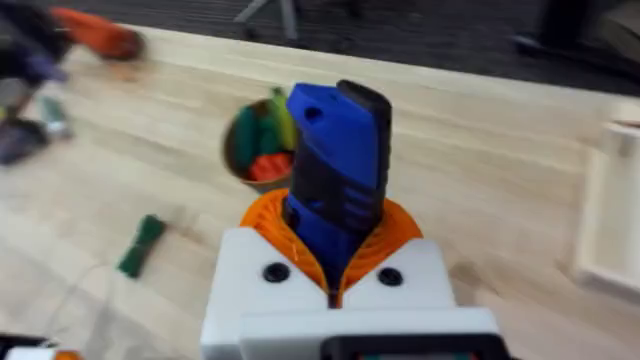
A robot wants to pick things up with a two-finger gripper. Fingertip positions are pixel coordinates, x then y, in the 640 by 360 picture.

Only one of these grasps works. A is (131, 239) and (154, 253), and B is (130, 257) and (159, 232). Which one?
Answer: A

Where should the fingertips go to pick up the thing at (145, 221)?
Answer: [[132, 238], [155, 253]]

